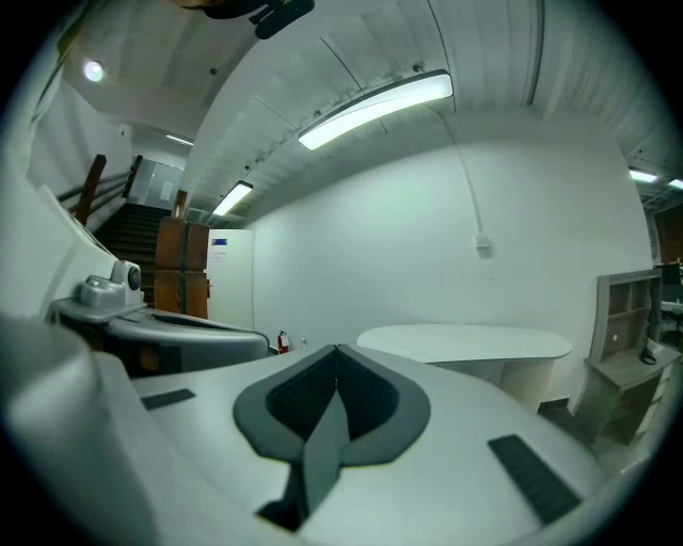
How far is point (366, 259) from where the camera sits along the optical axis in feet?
4.520

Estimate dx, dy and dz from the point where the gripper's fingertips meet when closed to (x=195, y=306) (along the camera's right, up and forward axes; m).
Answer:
(-0.431, -0.057, 0.276)

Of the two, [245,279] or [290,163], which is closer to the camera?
[290,163]

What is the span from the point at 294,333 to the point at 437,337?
165.1 centimetres

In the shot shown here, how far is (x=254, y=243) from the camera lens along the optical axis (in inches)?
104.63

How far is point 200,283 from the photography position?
39.9 cm

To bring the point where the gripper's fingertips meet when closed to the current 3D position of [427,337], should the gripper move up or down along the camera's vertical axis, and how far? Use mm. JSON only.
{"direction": "down", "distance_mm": 332}

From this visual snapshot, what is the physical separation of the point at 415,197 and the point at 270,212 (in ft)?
7.034

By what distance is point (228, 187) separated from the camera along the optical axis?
6.784 ft

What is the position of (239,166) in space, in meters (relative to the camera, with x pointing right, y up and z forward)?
(-1.310, 1.334, 1.666)

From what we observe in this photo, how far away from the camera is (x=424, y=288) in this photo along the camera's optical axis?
1096 millimetres

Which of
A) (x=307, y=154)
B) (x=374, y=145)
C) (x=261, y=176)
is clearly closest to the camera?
(x=374, y=145)

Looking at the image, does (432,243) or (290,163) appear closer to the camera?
(432,243)

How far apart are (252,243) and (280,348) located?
1916mm

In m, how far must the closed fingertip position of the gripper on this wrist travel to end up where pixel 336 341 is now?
1.563

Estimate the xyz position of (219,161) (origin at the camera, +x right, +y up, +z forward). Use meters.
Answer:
(-1.487, 1.328, 1.464)

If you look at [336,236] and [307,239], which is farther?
[307,239]

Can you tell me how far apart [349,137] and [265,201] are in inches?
71.46

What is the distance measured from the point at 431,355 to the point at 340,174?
1752 millimetres

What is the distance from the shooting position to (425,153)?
3.529 feet

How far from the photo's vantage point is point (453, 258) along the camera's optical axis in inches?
38.76

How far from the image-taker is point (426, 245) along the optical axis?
3.596 feet

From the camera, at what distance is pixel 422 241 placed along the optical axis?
1114 mm

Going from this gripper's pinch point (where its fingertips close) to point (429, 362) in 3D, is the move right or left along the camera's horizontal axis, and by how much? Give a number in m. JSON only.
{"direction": "right", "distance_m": 0.363}

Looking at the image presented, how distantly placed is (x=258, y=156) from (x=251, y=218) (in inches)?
59.97

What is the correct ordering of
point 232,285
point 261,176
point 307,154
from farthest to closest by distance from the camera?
point 232,285, point 261,176, point 307,154

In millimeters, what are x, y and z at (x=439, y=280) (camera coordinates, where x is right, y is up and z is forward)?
(691, -77, 1036)
